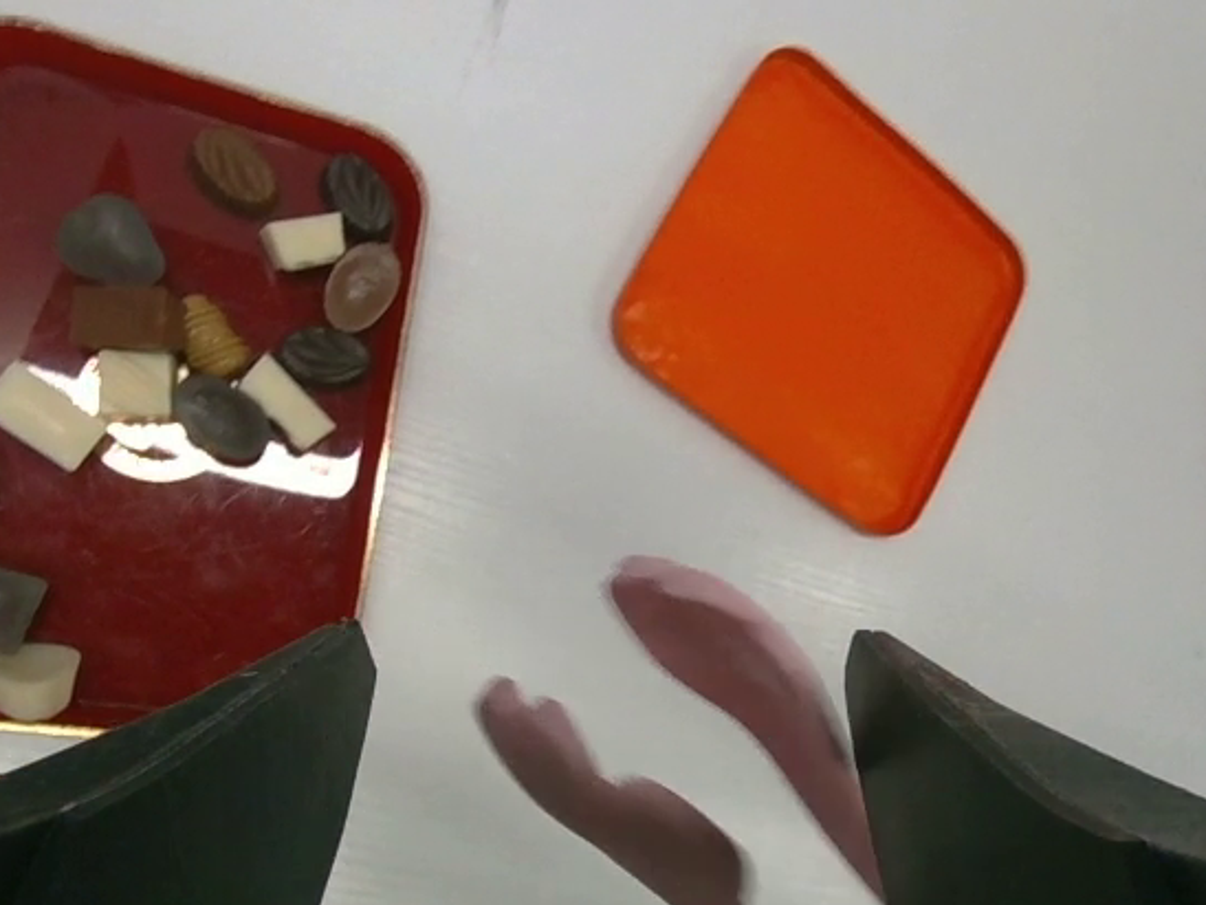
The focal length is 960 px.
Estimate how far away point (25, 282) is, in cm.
33.4
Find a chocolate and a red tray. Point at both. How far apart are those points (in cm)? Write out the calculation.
Chocolate: pixel (364, 276), depth ≈ 36.2 cm
Red tray: pixel (196, 555), depth ≈ 35.3 cm
Offset across the image ≈ 12.2 cm
Depth offset = 36.2 − 35.3 = 0.9 cm
Total distance = √(offset across the image² + depth offset²) = √(12.2² + 0.9²) = 12.2 cm
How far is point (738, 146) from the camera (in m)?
0.451
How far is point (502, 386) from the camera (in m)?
0.405
